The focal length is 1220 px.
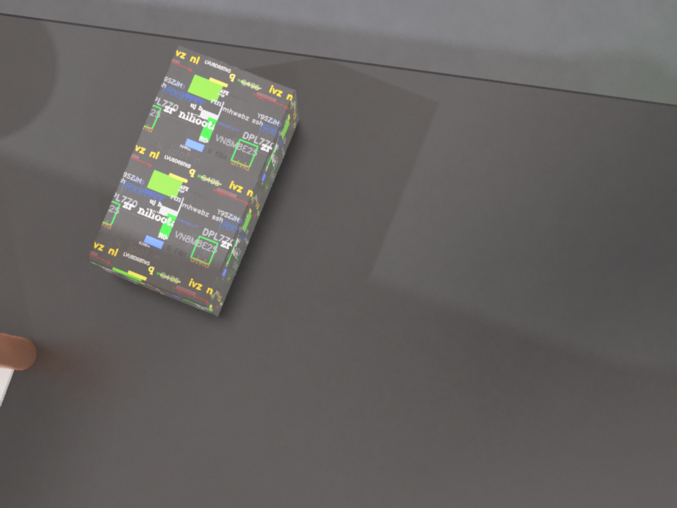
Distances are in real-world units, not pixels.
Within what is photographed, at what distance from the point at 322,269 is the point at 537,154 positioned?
0.483 ft

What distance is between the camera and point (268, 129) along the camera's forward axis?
668 millimetres

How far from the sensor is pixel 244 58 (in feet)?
2.440

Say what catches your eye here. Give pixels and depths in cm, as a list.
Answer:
- box (197, 180): 66.5 cm

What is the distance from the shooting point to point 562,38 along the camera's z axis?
1.385 meters

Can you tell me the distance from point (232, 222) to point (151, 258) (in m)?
0.048

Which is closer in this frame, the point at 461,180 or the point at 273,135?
the point at 273,135

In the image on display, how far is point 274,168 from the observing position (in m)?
0.714

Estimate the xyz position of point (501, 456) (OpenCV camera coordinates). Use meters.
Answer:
(0.095, 0.118, 0.715)

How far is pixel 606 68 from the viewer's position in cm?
138.1

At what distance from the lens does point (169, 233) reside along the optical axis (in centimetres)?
66.1

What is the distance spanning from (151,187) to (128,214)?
0.019 metres

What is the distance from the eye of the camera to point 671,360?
722 mm

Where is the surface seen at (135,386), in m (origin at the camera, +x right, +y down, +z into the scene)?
(-0.120, 0.078, 0.719)

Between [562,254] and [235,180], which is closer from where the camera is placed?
[235,180]

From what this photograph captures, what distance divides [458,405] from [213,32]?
0.777 metres

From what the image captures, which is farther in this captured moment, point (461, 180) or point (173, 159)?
point (461, 180)

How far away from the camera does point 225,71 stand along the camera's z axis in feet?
2.205
